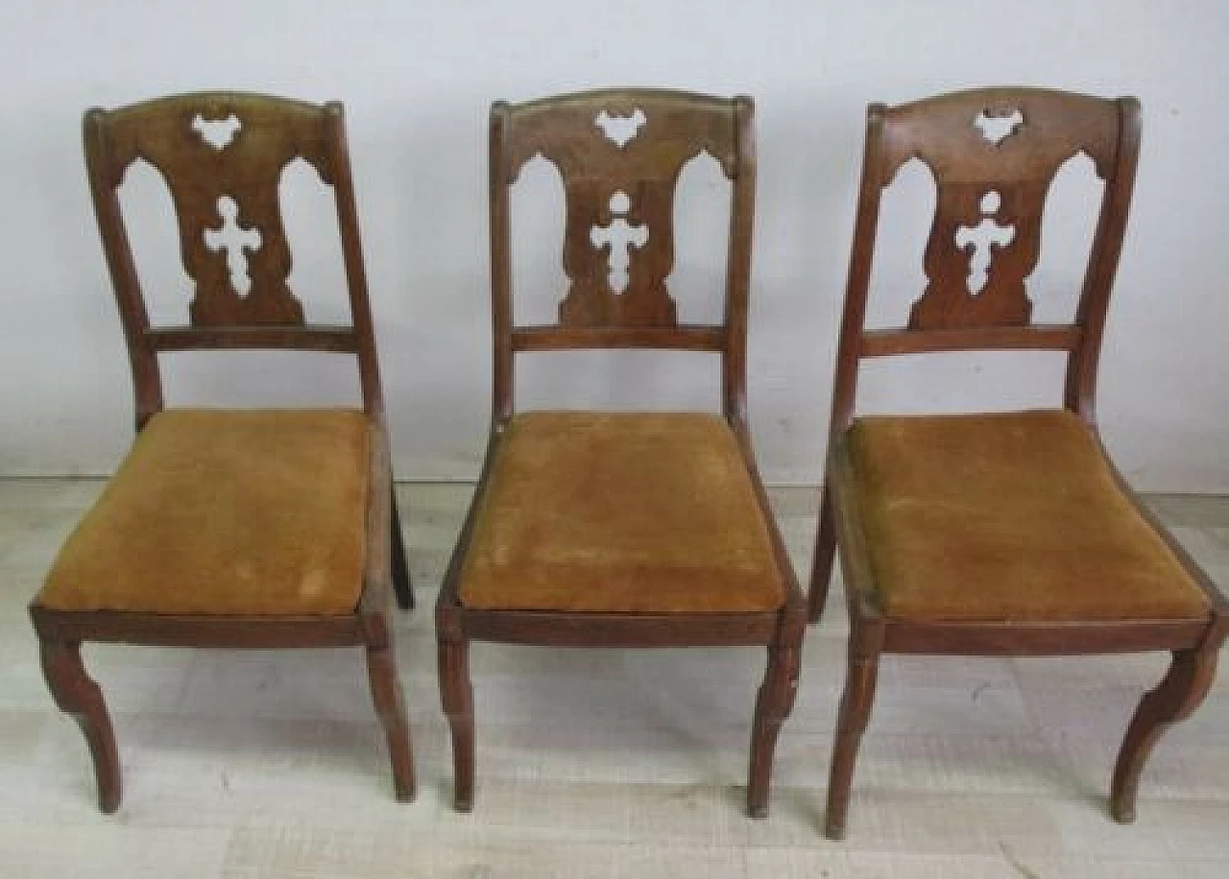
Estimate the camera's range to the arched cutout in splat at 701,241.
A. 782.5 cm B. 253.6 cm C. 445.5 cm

B.

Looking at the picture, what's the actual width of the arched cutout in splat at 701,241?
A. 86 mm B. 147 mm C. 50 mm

A.

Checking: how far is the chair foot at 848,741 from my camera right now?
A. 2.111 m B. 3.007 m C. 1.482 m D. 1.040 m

A.

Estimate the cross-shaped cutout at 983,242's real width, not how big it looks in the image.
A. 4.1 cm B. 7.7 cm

B.

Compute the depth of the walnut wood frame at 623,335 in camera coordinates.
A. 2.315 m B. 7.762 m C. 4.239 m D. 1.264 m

A.

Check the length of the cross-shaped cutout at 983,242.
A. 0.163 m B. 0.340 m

A.

